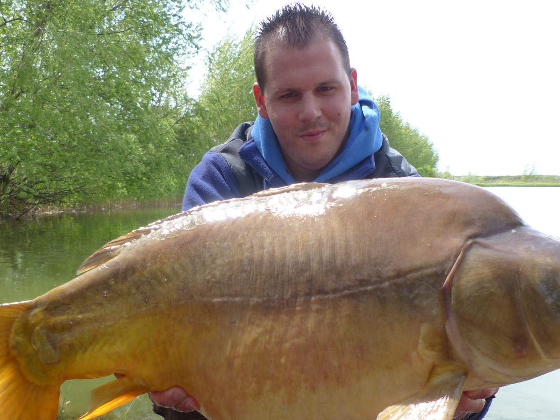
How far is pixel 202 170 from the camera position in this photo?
225cm

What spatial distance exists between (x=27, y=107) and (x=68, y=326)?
9942 mm

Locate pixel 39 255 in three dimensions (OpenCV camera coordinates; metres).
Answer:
(-3.34, 0.63, 8.26)

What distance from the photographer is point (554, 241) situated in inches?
47.9

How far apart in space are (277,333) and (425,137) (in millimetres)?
48257

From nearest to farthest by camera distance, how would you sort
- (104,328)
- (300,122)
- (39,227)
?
(104,328) < (300,122) < (39,227)

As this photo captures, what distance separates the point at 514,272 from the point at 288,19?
1390mm

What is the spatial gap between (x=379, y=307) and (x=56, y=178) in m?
11.0

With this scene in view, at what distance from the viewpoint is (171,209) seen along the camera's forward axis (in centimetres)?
1832

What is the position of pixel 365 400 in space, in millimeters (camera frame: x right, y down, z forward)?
(182, 404, 1238)

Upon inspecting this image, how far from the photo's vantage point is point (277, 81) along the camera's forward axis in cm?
218

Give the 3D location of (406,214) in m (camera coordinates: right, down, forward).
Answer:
(0.28, 0.01, 1.31)

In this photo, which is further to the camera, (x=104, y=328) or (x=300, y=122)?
(x=300, y=122)

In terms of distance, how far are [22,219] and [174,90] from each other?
14.1ft

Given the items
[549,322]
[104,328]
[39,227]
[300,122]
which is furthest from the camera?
[39,227]

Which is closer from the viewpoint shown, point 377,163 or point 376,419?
point 376,419

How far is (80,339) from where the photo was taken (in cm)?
138

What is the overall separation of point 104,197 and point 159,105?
238 centimetres

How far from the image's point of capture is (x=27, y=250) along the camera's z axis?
8.65 metres

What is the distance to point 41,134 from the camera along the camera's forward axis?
10632 mm

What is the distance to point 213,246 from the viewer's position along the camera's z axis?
4.56 feet

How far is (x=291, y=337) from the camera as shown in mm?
1275

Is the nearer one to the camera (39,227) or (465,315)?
(465,315)
